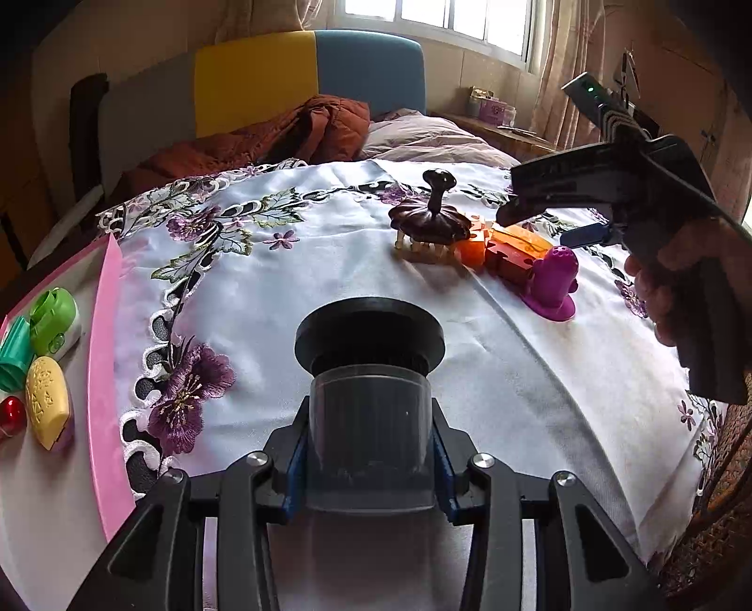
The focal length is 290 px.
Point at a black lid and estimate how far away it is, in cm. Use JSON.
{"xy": [361, 329], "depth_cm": 9.2}
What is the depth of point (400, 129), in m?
0.565
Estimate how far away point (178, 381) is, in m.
0.128
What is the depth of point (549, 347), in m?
0.162
